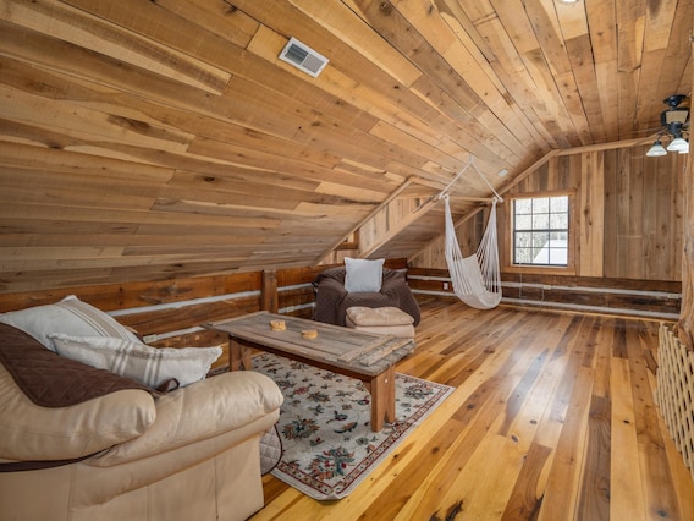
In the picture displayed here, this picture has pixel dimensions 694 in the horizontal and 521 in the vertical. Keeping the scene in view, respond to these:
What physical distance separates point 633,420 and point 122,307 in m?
3.47

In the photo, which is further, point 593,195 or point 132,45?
point 593,195

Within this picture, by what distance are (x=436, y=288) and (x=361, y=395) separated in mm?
3664

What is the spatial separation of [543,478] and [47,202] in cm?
268

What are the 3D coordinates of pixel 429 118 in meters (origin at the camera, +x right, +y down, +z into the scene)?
(0.62, -1.06, 2.58)

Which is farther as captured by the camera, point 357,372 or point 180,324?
point 180,324

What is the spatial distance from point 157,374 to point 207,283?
2081mm

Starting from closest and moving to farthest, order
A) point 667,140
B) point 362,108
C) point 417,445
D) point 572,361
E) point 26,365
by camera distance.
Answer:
point 26,365 → point 417,445 → point 362,108 → point 572,361 → point 667,140

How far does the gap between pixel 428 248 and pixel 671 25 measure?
162 inches

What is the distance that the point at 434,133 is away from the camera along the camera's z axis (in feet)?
9.29

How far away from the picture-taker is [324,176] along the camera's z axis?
2707 mm

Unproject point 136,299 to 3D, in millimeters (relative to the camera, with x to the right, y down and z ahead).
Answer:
(-1612, 295, 2757)

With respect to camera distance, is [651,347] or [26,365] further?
[651,347]

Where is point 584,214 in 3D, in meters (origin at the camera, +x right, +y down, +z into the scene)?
(3.13, -0.60, 4.46)

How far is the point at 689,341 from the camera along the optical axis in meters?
1.89

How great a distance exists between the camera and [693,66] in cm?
182

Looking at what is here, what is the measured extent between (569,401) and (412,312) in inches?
74.7

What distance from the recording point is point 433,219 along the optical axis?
15.7 ft

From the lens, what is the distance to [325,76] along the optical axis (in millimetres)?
1849

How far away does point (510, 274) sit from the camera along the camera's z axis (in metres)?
5.08

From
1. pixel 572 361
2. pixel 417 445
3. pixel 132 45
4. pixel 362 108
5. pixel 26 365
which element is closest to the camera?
pixel 26 365

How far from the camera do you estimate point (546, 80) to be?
247 centimetres

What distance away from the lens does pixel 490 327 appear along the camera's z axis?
13.3ft
